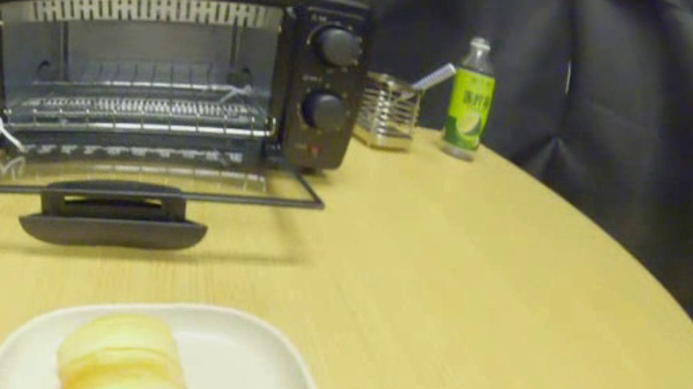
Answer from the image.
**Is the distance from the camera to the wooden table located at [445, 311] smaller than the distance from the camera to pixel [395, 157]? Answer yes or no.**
Yes

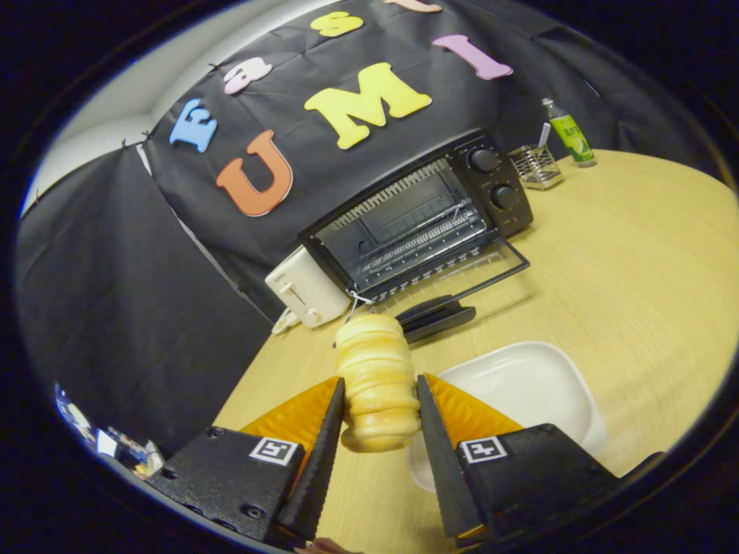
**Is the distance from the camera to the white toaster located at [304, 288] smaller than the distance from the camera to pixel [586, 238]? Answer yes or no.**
No

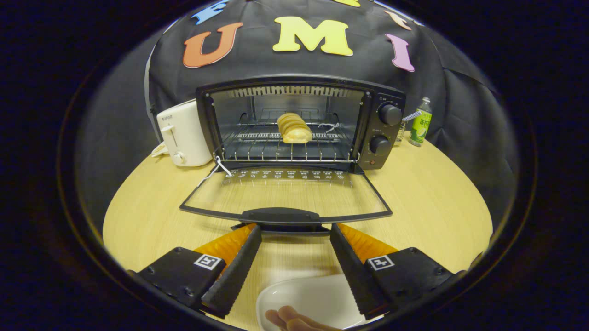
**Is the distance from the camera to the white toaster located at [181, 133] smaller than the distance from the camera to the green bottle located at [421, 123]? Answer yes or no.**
Yes

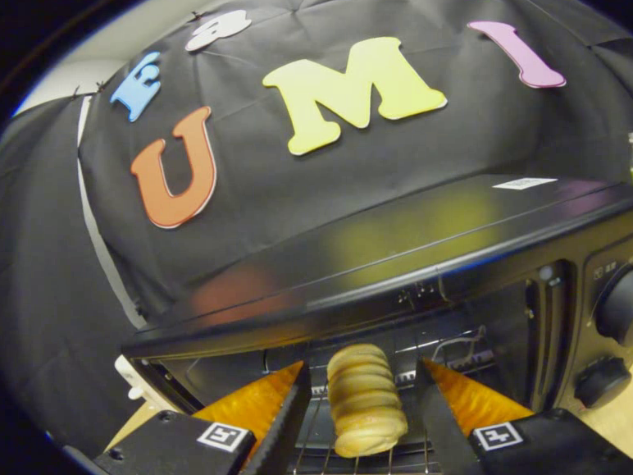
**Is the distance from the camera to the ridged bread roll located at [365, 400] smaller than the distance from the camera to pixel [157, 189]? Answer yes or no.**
Yes

